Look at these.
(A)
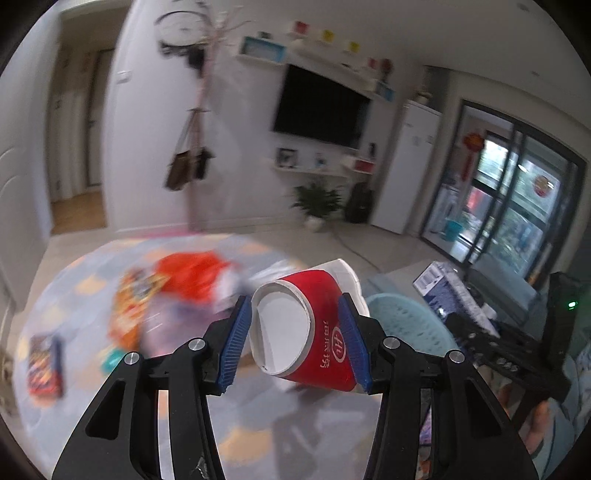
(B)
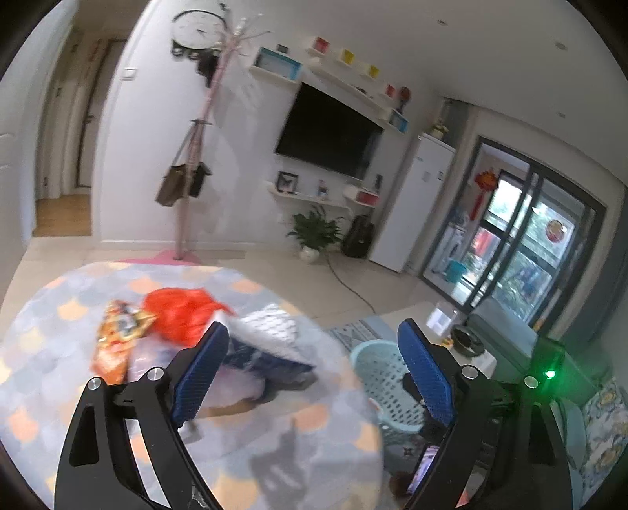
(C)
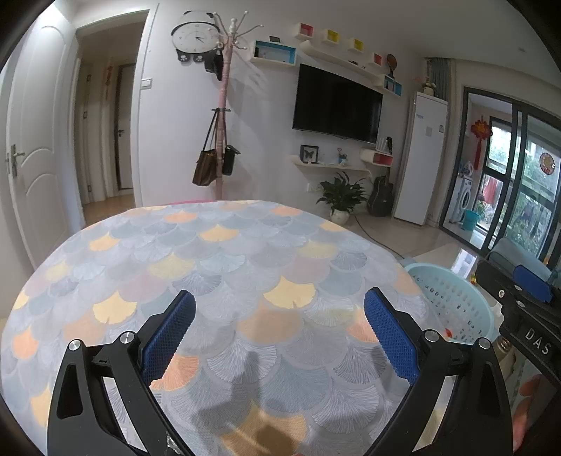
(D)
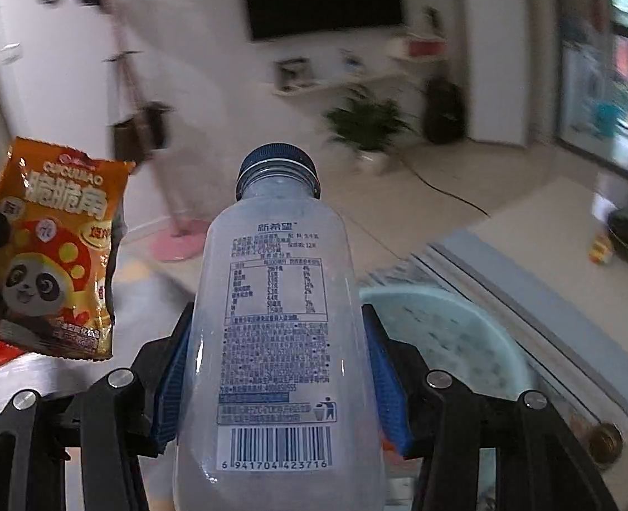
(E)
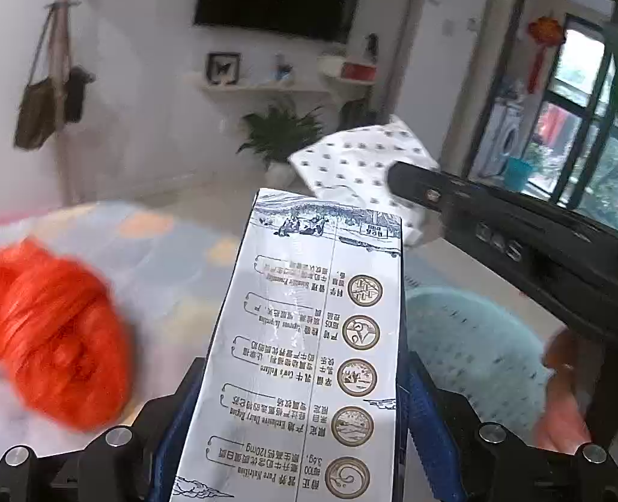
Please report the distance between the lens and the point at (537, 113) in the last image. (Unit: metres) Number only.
3.41
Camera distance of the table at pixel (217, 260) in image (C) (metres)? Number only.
0.26
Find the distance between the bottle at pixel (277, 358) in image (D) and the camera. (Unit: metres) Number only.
0.09
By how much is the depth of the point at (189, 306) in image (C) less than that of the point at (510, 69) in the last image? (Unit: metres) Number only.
3.13
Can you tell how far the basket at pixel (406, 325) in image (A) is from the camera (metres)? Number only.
0.56
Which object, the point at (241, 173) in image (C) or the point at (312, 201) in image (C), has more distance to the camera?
point at (312, 201) in image (C)
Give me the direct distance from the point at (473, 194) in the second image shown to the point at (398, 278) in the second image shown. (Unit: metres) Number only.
2.37
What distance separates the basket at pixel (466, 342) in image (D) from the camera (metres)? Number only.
0.38
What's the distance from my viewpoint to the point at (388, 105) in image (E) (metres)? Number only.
2.59
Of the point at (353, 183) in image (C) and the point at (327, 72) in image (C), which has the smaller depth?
point at (327, 72) in image (C)
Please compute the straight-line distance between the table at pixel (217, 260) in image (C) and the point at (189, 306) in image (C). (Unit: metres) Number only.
0.17
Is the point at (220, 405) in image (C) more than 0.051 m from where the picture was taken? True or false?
True
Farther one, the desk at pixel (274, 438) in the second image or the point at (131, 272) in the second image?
point at (131, 272) in the second image
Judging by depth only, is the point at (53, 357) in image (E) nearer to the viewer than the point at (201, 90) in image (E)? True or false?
True
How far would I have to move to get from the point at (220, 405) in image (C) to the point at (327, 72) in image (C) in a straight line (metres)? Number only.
2.16
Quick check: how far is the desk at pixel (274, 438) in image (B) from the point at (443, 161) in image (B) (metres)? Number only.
2.86
